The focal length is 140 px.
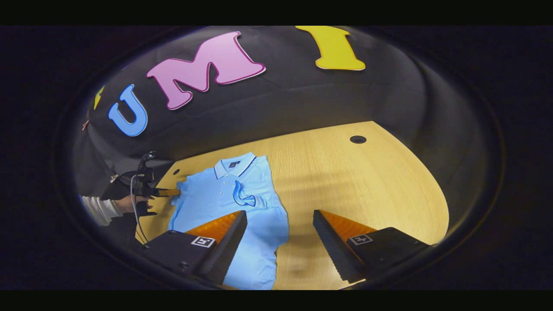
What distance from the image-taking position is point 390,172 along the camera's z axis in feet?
0.926

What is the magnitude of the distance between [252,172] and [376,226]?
38.0 centimetres

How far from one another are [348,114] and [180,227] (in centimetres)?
78.1

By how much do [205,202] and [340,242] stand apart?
414mm

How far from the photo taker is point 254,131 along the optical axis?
1.834 feet

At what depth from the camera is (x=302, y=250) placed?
210 millimetres

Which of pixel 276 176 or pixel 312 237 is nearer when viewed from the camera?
pixel 312 237

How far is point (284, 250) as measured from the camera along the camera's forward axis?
217 mm

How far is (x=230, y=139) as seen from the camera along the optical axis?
0.580 m

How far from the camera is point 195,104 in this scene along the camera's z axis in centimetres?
38.8

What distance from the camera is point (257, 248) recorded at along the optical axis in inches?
8.96

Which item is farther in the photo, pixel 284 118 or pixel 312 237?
pixel 284 118

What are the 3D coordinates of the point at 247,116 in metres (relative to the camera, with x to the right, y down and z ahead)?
(-0.110, -0.177, 0.483)

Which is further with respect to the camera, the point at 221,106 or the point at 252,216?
the point at 221,106

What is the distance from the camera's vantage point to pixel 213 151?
642mm

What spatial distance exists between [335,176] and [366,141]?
0.219 metres

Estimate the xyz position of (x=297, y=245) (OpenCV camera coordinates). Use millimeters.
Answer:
(39, 195, 221)

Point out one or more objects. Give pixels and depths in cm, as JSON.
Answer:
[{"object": "shirt", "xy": [207, 198], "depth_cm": 38.9}, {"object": "spread sleeve", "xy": [182, 190], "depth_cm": 45.4}, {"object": "table", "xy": [367, 181], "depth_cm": 29.3}, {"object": "folded sleeve", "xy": [242, 197], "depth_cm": 34.9}]
